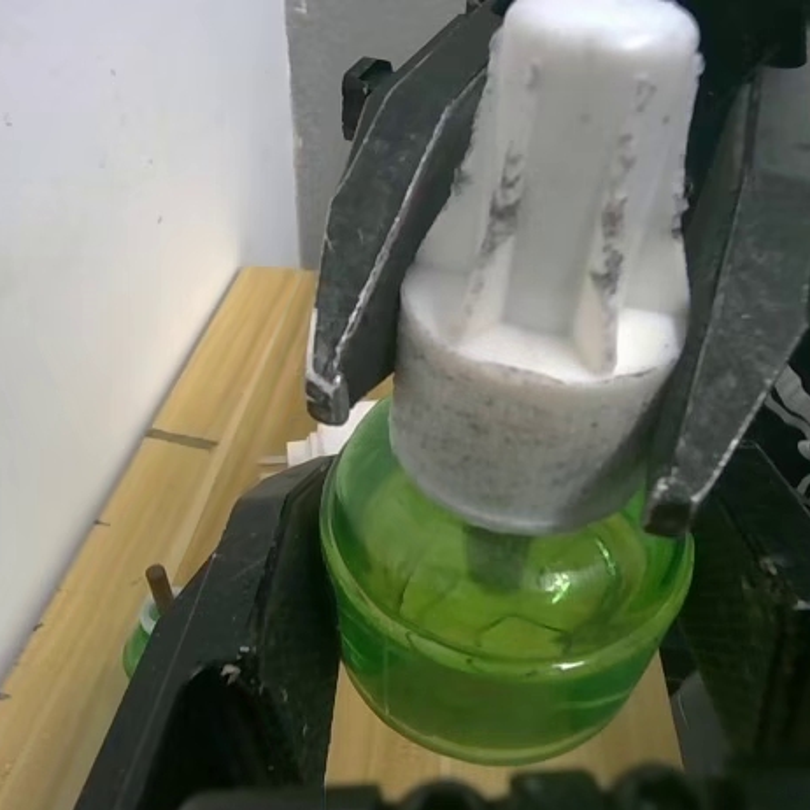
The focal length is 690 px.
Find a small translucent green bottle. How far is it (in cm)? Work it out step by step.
Location: (497, 647)
Endpoints: (322, 542), (646, 667)
Size in the image = √((646 − 322)² + (667 − 542)²) = 347 px
Actual size ≈ 3.7 cm
Distance = focal length × actual size / size in the image = 690 × 3.7 / 347 = 7.4 cm
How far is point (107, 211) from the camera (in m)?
0.365
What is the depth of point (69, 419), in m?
0.357
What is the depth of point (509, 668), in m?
0.068
